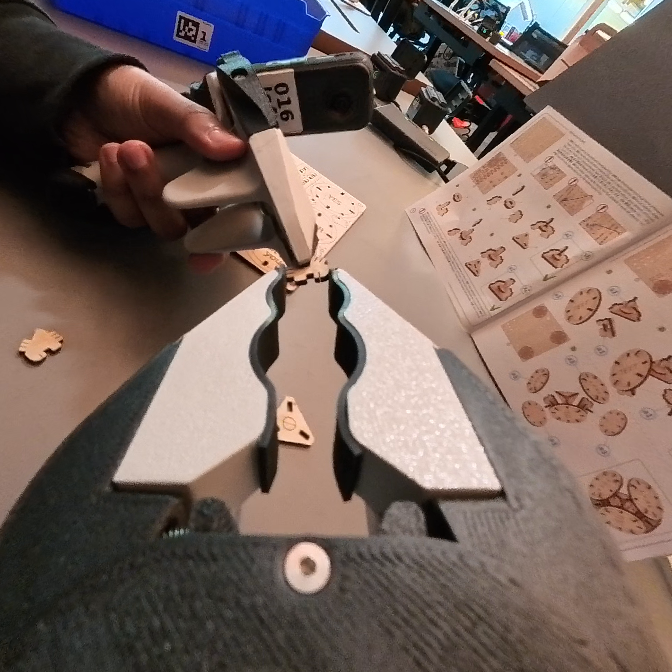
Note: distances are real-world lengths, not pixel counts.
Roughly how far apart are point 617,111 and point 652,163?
0.069m

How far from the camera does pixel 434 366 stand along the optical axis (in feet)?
0.299

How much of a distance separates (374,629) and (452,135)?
0.876 m

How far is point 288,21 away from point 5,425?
0.488 meters

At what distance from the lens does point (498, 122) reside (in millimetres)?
2243

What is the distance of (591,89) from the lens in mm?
368

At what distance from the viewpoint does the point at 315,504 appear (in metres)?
0.197

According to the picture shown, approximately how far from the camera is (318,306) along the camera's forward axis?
0.920ft

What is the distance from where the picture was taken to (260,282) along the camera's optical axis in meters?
0.117

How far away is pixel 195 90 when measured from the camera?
0.225 metres

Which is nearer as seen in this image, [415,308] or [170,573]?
[170,573]

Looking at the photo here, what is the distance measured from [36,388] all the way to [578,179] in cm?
41.5

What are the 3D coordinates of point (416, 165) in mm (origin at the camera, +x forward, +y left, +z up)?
(560, -119, 258)

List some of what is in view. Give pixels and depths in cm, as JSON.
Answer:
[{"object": "booklet", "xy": [592, 342], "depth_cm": 29.8}]

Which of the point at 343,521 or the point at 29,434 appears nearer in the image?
the point at 29,434

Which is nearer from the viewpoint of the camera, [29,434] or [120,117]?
[29,434]

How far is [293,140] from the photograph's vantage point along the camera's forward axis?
420mm

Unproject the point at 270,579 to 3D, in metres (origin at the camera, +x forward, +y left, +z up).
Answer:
(0.051, 0.009, -0.031)
